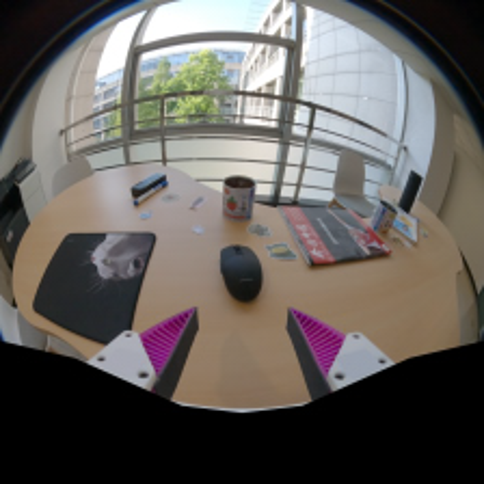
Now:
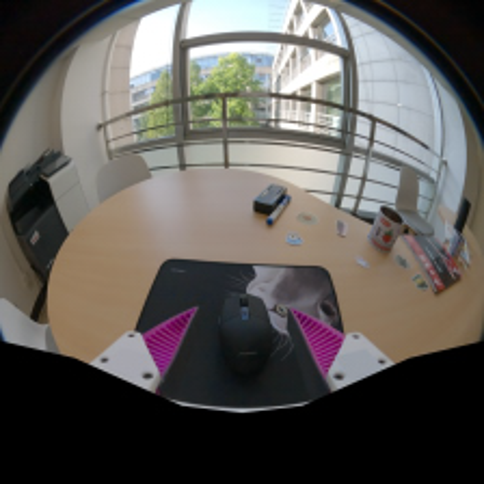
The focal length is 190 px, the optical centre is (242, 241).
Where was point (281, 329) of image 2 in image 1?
[102, 273]
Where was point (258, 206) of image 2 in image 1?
[133, 191]
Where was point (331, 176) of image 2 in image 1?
[270, 165]
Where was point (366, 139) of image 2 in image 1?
[304, 126]
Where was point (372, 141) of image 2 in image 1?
[311, 128]
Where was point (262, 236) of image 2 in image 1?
[127, 214]
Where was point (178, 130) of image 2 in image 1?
[124, 131]
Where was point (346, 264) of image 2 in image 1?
[179, 231]
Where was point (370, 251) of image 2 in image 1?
[217, 220]
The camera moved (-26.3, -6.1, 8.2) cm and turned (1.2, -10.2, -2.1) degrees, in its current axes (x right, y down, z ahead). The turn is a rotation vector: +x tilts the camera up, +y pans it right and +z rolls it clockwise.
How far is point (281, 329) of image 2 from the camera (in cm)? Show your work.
In image 1: (102, 273)
Lens distortion: too large to triangulate
Depth ~ 23.2 cm
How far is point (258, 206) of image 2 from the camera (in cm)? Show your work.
In image 1: (133, 191)
Lens distortion: too large to triangulate
Depth ~ 44.2 cm
